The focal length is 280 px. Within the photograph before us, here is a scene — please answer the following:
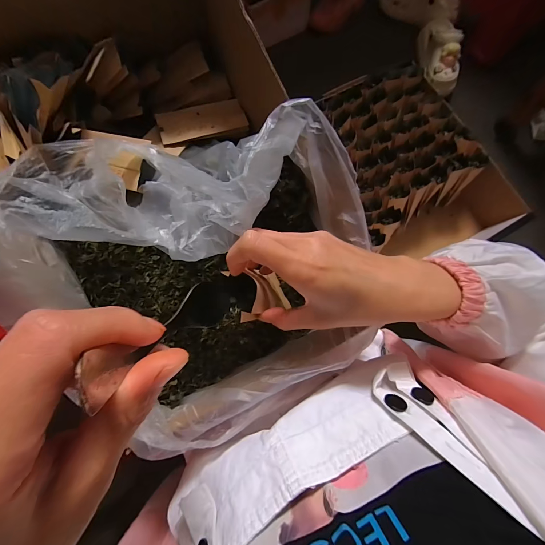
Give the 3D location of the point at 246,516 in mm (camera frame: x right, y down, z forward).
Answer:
(-17, 165, 189)

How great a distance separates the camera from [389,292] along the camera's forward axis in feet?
0.654

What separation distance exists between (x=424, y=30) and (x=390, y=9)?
0.149 m

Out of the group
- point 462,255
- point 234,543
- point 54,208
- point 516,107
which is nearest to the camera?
point 234,543

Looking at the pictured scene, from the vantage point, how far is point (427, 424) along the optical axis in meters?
0.193

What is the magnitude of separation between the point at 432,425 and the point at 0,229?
31.8 centimetres

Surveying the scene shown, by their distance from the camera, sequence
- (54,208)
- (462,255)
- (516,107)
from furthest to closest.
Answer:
1. (516,107)
2. (462,255)
3. (54,208)

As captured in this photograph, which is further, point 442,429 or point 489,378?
point 489,378

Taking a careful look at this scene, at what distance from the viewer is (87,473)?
0.304ft

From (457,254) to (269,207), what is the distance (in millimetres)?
181

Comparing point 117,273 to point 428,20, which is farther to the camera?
point 428,20

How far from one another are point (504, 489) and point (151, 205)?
27.6 cm

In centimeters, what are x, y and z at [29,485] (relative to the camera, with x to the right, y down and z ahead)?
(-6.8, 5.9, 7.8)

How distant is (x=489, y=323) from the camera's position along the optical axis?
223 millimetres

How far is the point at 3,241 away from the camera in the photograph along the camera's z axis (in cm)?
18.1

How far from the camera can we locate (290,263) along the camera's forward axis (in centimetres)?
19.0

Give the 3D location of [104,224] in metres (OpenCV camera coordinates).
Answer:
(-0.132, -0.038, 0.221)

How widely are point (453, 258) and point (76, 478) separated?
0.917 ft

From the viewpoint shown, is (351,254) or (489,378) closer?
(351,254)

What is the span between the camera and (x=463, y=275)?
0.721 feet

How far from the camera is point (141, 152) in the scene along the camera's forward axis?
0.876 feet

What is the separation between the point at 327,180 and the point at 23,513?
25.7 centimetres

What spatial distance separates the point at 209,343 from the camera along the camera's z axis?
0.311m
